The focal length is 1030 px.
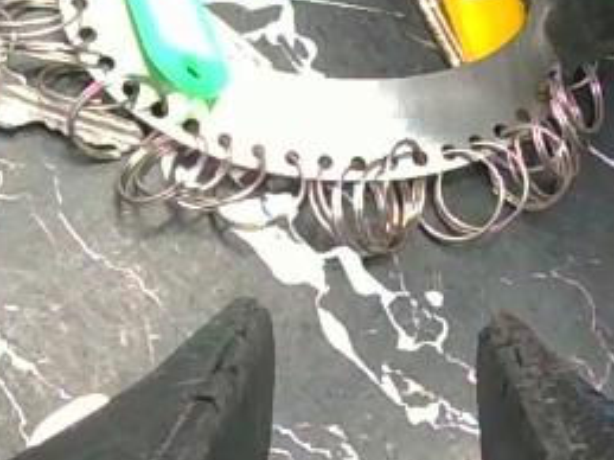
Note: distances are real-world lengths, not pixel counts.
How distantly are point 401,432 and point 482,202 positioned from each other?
6.3 centimetres

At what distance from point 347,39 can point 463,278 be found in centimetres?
6.9

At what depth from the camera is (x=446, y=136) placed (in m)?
0.25

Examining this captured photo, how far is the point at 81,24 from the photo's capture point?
0.24 metres

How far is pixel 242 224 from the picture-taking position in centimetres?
24.1

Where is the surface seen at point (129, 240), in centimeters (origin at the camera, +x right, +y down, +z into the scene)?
(-3.9, 0.2, 23.5)

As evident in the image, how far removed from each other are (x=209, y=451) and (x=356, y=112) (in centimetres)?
16.1

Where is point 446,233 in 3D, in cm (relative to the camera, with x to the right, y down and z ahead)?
(3.6, 0.1, 25.6)

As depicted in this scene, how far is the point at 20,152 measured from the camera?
235 millimetres

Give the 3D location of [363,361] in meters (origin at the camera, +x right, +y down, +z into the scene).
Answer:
(0.014, 0.030, 0.240)

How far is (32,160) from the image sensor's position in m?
0.23

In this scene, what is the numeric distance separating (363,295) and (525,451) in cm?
15.1

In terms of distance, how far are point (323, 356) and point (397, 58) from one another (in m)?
0.08

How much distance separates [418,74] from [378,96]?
2.2 cm

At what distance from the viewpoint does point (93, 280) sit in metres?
0.23

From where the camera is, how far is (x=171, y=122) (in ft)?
0.78

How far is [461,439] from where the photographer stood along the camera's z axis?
0.789 feet

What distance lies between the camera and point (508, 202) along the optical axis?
10.37 inches
